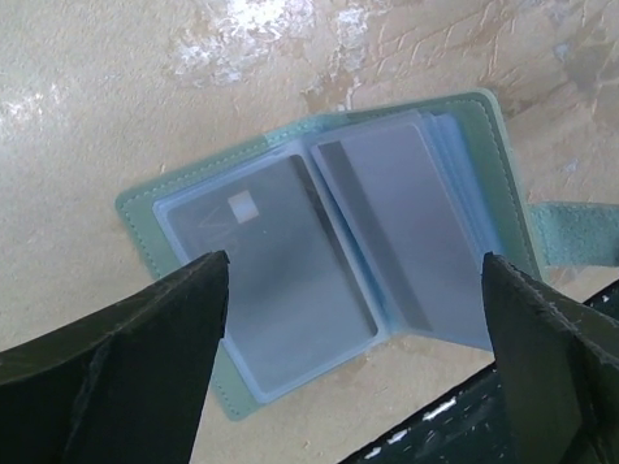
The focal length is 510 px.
Are my fingertips within 0.03 metres of the card holder near (x=356, y=221)? Return a boolean.
=> false
